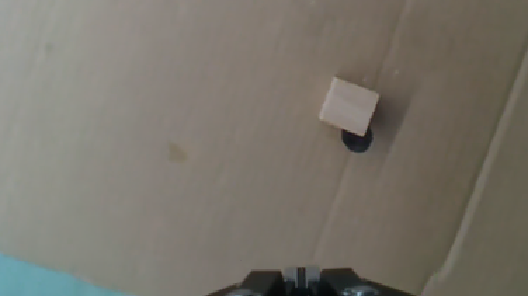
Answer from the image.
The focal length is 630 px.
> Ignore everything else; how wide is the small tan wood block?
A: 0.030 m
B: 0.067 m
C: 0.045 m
A
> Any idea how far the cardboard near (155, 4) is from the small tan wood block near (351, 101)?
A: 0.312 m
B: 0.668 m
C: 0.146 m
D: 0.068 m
C
